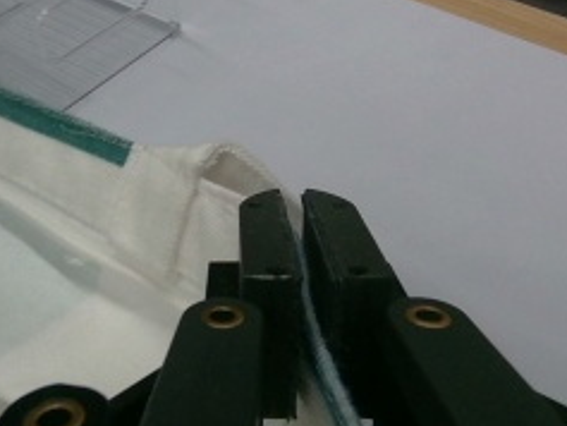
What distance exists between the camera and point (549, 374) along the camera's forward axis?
23.0cm

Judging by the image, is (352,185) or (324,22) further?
(324,22)

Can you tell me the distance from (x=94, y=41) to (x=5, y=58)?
9.6cm

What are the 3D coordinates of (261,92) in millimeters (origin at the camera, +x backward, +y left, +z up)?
(-336, 14, 79)

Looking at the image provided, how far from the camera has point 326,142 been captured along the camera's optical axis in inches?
12.20

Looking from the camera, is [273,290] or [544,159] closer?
[273,290]

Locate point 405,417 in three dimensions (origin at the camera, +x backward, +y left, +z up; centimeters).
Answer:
(-6.5, -1.5, -2.5)

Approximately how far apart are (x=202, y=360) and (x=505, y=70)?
36.3 cm

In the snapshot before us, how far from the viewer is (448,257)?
26.5 cm

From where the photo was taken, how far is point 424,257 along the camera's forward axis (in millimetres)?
264

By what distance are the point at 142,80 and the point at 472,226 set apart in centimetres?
22.1

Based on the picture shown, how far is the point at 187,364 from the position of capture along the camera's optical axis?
61mm

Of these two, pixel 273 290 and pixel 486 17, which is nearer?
pixel 273 290

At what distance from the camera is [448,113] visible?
0.333 metres

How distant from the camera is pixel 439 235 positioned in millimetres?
273

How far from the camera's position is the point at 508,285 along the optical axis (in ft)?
0.842

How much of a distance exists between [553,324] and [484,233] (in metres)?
0.054

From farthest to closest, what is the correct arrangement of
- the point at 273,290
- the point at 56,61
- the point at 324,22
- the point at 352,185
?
the point at 324,22 > the point at 56,61 > the point at 352,185 > the point at 273,290

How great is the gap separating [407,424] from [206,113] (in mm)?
277

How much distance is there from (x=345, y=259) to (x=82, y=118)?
274mm

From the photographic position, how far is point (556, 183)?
0.990 ft

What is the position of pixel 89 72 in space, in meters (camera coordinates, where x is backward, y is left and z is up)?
(-0.336, 0.129, 0.093)

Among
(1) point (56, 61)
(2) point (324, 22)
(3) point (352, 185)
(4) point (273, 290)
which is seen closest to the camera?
(4) point (273, 290)
